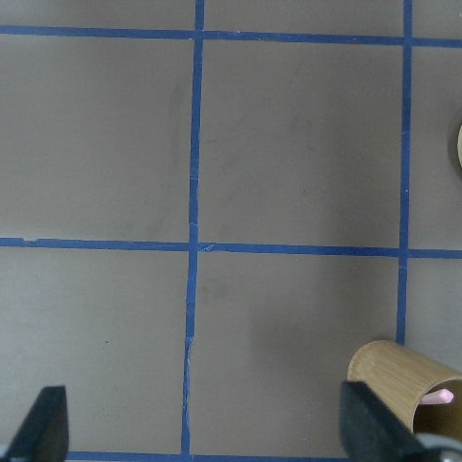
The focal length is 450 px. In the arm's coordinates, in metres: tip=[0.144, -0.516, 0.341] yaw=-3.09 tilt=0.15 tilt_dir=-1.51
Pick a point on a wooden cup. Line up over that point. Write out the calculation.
Wooden cup: pixel (397, 372)
Spot straight below the gripper: (180, 299)
Offset right in the picture: about 0.203 m
Offset up in the picture: about -0.066 m
Picture right, in the arm's axes = (cos(yaw), sin(yaw)) = (cos(-3.09), sin(-3.09)) = (-0.999, -0.052)
Picture up, in the arm's axes = (-sin(yaw), cos(yaw)) = (0.052, -0.999)
Move = offset right * picture right + offset up * picture up = 0.203 * (-0.999, -0.052) + (-0.066) * (0.052, -0.999) = (-0.206, 0.055) m
Target = tip + move = (0.144, -0.516) + (-0.206, 0.055) = (-0.062, -0.461) m
Distance to move = sqrt((-0.206)^2 + 0.055^2) = 0.213 m
Already lined up (within 0.02 m)? 0.213 >= 0.02, so no
